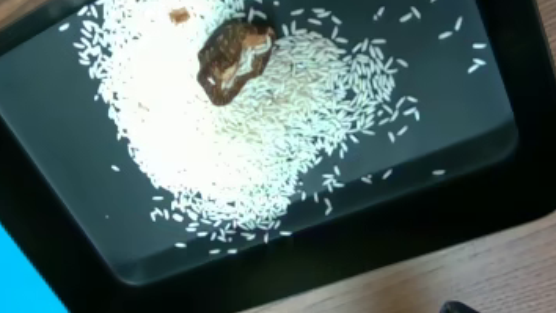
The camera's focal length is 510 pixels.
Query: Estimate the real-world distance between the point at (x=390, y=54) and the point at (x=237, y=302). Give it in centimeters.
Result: About 15.6 cm apart.
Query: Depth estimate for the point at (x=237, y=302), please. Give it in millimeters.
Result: Somewhere near 289 mm.
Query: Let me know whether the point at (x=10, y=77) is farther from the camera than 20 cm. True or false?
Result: True
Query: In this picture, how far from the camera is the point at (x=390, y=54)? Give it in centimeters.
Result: The camera is 25.3 cm from the point at (x=390, y=54).
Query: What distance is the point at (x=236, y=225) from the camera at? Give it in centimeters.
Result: Looks like 30.0 cm.
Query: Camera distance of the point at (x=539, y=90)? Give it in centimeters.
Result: 23.8 cm, roughly.
